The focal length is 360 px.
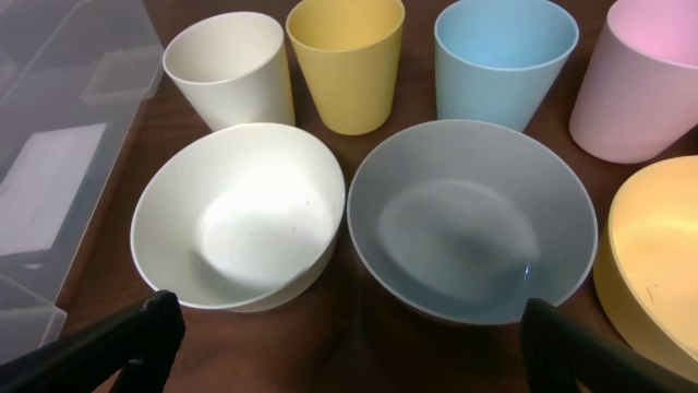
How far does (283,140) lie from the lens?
0.23 meters

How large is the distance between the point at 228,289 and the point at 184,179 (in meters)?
0.08

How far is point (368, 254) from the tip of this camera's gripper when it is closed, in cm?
9.2

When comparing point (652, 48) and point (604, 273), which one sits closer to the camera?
point (604, 273)

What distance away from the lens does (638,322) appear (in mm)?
152

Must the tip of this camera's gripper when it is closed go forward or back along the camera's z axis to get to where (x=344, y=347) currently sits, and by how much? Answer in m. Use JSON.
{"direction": "forward", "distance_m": 0.096}

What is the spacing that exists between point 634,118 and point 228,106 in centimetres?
23.9

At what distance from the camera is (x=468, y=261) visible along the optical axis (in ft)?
0.68

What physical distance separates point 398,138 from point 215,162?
0.12 metres

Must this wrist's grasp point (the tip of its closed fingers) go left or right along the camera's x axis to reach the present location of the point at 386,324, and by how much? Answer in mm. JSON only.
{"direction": "right", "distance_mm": 23}

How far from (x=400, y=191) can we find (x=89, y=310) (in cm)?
21.3

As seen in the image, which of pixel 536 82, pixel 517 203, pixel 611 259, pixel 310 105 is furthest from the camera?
pixel 310 105

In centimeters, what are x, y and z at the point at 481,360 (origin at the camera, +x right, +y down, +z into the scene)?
(6.9, 8.4, 17.8)

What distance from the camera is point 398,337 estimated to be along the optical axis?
19.0cm

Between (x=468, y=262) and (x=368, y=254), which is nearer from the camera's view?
(x=368, y=254)

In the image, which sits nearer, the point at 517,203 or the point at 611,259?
the point at 611,259

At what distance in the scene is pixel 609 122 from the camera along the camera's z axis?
0.21m

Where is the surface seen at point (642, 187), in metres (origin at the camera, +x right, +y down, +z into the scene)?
(0.156, -0.004, 0.184)

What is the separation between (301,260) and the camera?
221mm

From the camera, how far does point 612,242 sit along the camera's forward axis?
0.16 metres

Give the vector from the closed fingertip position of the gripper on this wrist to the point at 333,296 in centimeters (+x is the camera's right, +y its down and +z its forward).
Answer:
(-0.7, 2.5, 11.3)

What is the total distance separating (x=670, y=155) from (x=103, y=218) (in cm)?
39.9

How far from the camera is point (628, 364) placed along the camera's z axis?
61mm

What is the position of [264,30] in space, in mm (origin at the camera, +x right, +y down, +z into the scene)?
(-55, -112, 240)

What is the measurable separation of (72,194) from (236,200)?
12.7cm

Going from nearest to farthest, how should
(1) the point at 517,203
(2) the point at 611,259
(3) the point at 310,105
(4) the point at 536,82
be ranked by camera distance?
(2) the point at 611,259 → (4) the point at 536,82 → (1) the point at 517,203 → (3) the point at 310,105

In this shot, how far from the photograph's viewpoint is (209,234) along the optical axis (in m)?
0.24
